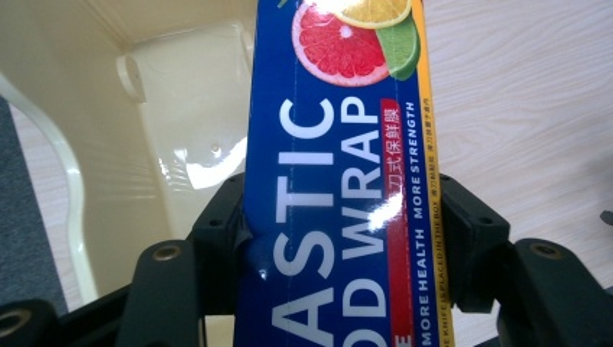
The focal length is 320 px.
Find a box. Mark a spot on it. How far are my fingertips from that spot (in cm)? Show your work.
Where the fingertips would meet: pixel (333, 194), depth ≈ 11.4 cm
Box: pixel (343, 282), depth ≈ 7.9 cm
Forward = object depth − fingertip depth = 7.9 − 11.4 = -3.5 cm
Right of the fingertips ≈ 0.0 cm
Down from the fingertips ≈ 2.0 cm
Straight-line distance = √(forward² + right² + down²) = √((-3.5)² + 0.0² + 2.0²) = 4.0 cm
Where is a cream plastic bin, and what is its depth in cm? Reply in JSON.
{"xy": [126, 70], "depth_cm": 33.1}
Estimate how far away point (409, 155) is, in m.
0.088
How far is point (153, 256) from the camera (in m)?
0.067
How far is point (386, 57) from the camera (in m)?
0.097
